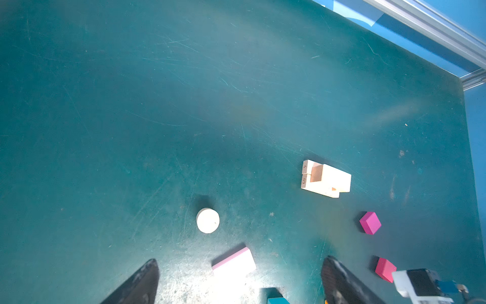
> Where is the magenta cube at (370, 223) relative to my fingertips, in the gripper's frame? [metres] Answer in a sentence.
Shift 0.258 m to the right, 0.150 m down and 0.187 m forward.
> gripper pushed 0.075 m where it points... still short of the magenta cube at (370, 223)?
Yes
